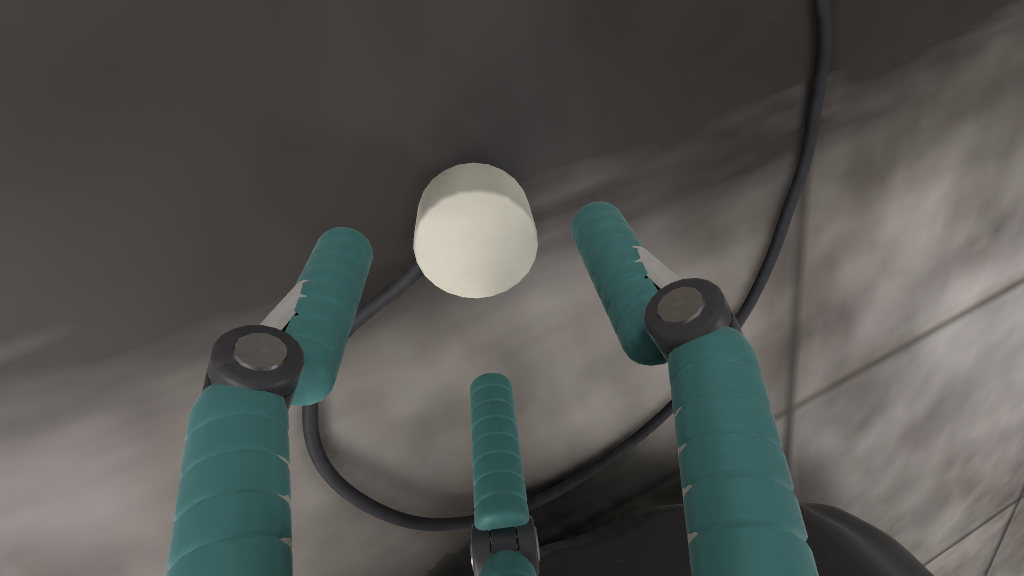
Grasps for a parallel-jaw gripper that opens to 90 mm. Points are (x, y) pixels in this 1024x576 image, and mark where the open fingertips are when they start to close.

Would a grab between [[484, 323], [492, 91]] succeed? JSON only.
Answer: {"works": true}

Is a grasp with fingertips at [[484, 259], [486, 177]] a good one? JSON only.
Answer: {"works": false, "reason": "too_narrow"}

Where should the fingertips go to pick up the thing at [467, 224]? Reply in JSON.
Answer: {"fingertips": [[394, 282], [527, 152]]}

